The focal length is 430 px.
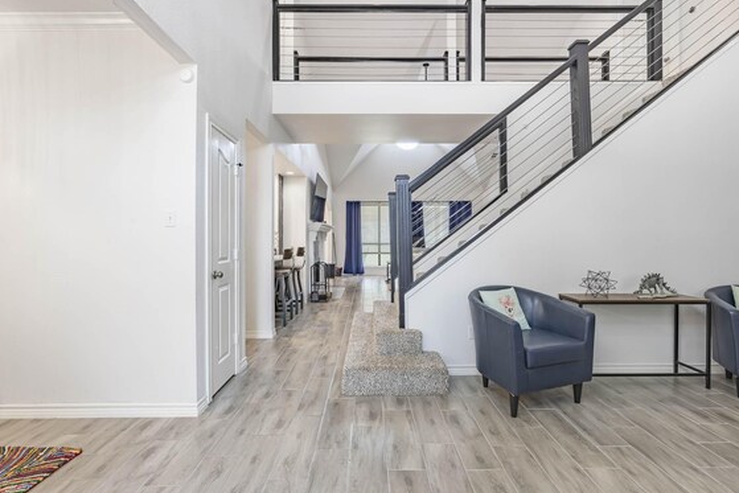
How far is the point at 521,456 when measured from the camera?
242 cm

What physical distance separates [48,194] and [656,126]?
15.9ft

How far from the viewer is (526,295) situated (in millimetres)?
3642

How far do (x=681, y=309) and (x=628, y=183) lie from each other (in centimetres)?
121

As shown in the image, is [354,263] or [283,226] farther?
[354,263]

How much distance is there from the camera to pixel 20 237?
291 cm

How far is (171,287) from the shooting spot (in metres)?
2.92

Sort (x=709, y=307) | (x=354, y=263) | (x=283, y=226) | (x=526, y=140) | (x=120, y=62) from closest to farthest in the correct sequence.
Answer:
1. (x=120, y=62)
2. (x=709, y=307)
3. (x=526, y=140)
4. (x=283, y=226)
5. (x=354, y=263)

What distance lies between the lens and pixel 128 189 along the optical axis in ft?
9.60

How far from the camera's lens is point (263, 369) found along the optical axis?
3985 millimetres

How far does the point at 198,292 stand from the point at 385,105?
118 inches

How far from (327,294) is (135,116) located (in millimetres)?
5754

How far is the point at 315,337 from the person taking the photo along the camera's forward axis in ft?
17.1

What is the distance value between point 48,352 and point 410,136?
189 inches

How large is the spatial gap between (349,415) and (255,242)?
2705 mm

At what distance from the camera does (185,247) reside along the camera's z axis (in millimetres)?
2907

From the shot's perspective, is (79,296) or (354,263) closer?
(79,296)

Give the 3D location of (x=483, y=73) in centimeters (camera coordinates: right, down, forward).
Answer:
(129, -196, 486)

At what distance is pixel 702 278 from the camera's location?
3.84m

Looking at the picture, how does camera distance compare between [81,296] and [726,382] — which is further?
[726,382]

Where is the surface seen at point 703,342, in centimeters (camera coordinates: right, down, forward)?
(295, 85, 384)

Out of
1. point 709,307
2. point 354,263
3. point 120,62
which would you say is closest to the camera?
point 120,62

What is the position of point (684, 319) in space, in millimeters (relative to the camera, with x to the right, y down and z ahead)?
(2769, 638, 3833)
